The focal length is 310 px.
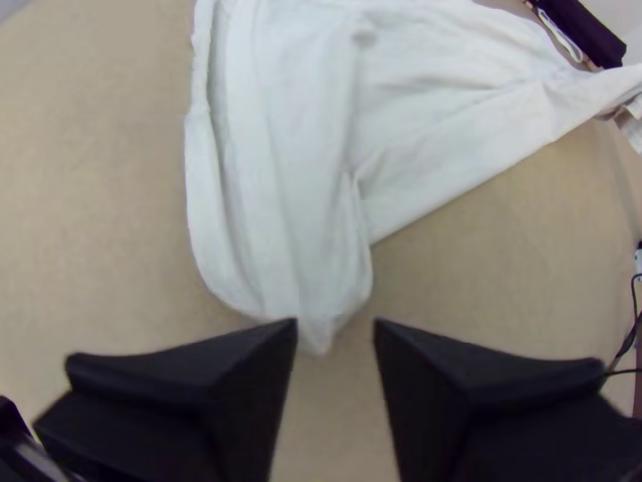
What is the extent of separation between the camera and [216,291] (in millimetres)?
171

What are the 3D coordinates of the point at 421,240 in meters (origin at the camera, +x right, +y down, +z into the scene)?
(0.073, 0.000, 0.217)

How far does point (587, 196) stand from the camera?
287mm

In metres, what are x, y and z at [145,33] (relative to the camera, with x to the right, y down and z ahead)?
(-0.162, -0.189, 0.199)

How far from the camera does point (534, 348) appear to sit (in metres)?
0.23

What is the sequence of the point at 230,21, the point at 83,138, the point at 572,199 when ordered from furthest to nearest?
the point at 572,199, the point at 230,21, the point at 83,138

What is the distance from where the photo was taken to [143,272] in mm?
172

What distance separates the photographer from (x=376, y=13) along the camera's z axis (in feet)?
0.79

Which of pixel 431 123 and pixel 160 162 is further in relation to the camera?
pixel 431 123

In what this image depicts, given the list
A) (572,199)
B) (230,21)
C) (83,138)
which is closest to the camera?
(83,138)

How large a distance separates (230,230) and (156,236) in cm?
5.5

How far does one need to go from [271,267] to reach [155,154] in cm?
11.7

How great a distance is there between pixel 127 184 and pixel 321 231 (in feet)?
0.45

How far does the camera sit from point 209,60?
0.20 m

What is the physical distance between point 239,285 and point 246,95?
12.9 centimetres

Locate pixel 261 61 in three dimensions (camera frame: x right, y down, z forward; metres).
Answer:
(-0.047, -0.138, 0.204)

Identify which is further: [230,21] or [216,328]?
[230,21]

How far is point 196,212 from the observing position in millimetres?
174

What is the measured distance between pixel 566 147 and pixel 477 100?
0.17 metres

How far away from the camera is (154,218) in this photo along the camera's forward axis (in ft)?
0.59

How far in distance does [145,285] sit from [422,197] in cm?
20.1

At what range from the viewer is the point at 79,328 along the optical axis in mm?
155

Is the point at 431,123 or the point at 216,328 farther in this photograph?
the point at 431,123
